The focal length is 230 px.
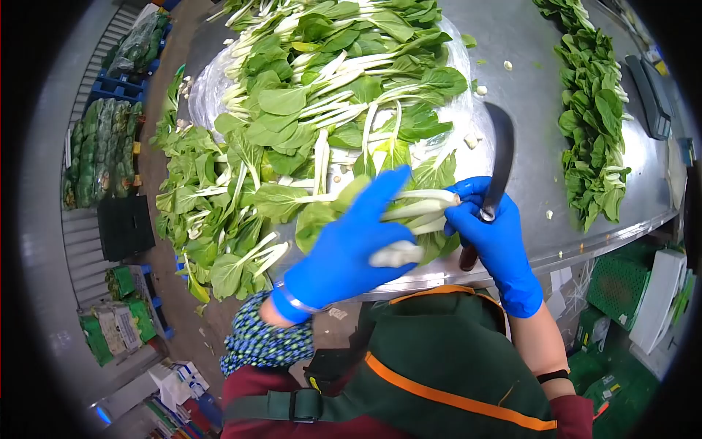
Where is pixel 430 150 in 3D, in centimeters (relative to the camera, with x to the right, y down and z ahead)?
(13.4, -12.7, 40.1)

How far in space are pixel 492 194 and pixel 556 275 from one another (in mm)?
1649

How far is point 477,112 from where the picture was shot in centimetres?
38.3

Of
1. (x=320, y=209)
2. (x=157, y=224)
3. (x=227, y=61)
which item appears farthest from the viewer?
(x=157, y=224)

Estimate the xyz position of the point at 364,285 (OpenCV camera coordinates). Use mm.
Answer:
(4, 63, 200)

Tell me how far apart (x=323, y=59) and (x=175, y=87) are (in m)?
0.95

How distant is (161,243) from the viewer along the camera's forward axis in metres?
1.70

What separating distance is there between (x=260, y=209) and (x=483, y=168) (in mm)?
473

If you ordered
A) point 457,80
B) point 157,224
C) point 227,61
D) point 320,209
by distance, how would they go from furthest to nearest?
point 157,224, point 227,61, point 457,80, point 320,209

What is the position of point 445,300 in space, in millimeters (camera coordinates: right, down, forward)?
(152, 149, 361)

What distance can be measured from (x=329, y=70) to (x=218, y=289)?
0.58 metres

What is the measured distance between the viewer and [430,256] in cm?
42.8

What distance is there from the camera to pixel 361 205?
8.72 inches

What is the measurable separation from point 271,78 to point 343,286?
0.43 m

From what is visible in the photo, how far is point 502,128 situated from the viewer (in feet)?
0.40

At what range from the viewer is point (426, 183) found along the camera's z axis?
40.7cm

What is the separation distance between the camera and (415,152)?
405 millimetres

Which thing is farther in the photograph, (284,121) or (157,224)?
(157,224)

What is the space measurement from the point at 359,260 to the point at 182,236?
602mm

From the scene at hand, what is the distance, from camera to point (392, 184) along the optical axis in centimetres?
22.4

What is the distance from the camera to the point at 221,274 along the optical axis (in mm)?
470

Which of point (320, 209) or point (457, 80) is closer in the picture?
point (320, 209)
